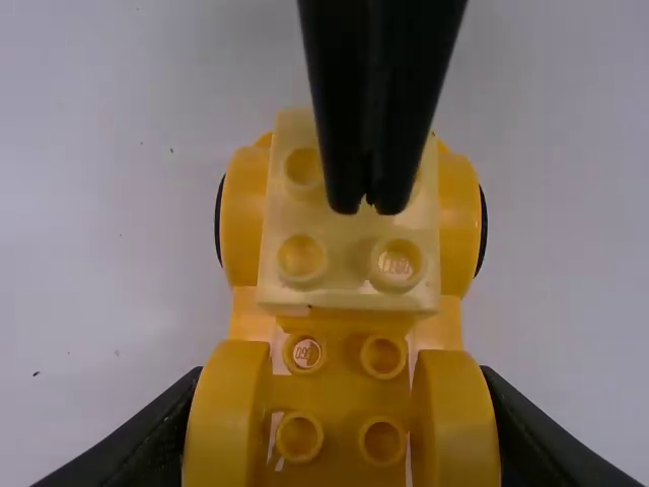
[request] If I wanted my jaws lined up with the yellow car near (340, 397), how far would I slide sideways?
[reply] 0.1 cm right
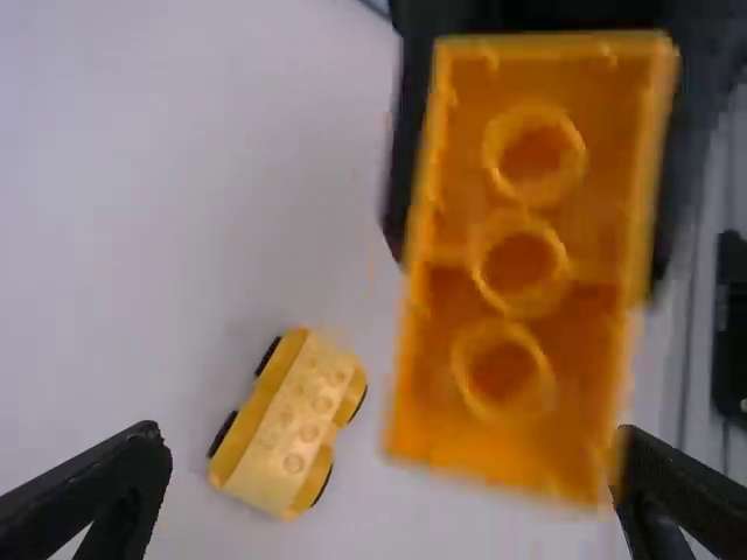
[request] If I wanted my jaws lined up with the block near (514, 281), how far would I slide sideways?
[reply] 2.0 cm right
